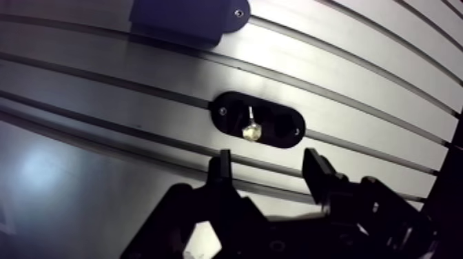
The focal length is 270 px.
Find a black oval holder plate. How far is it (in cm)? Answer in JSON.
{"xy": [280, 120], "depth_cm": 26.0}
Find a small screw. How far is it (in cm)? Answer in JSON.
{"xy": [238, 12], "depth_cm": 24.4}
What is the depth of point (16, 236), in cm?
30.6
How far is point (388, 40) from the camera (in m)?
0.260
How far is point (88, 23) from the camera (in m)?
0.245
